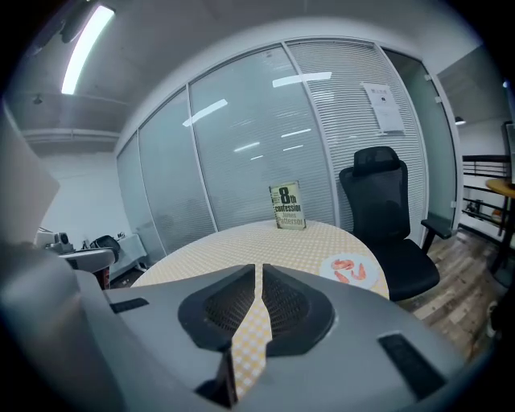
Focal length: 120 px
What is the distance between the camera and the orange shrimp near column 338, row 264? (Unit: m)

0.285

